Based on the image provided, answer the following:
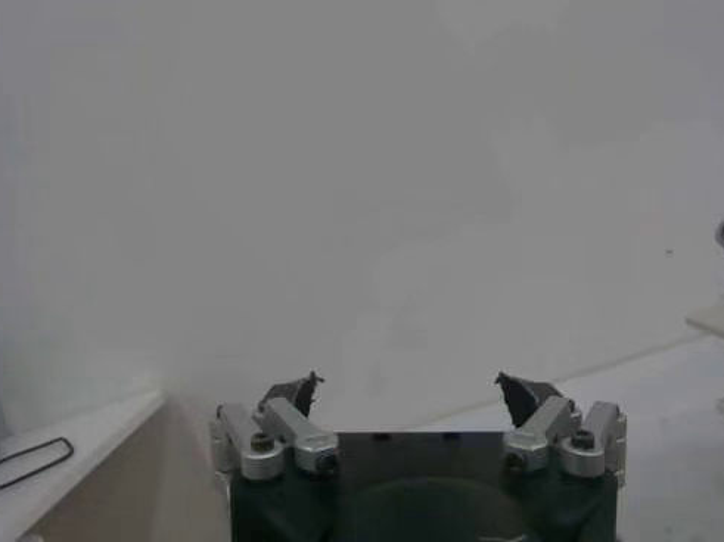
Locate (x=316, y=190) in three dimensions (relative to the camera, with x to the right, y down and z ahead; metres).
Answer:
(-0.058, -0.103, 0.626)

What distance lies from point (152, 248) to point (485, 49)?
495 millimetres

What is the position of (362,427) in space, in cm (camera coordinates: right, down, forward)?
(0.1, 22.1, 68.4)

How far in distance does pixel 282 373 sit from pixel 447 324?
0.777 feet

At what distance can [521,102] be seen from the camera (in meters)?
0.595

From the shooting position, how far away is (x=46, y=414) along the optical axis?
0.704m

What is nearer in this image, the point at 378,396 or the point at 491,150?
the point at 491,150

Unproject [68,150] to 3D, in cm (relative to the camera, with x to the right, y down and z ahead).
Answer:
(-37.6, -15.4, 63.5)

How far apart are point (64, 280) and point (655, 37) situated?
0.823 meters

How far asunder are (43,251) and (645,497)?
754 millimetres

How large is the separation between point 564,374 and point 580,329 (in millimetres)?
68

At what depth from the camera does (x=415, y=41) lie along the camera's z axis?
0.587 m

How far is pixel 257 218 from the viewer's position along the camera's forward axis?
0.637 m

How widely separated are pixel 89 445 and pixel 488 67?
64.5 centimetres

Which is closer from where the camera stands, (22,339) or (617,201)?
(617,201)

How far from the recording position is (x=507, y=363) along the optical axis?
658 mm

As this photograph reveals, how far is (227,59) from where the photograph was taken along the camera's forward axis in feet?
1.979

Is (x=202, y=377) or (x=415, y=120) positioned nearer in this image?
(x=415, y=120)

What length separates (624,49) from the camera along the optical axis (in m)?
0.578

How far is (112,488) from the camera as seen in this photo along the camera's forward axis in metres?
0.721

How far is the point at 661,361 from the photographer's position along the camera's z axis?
611 mm
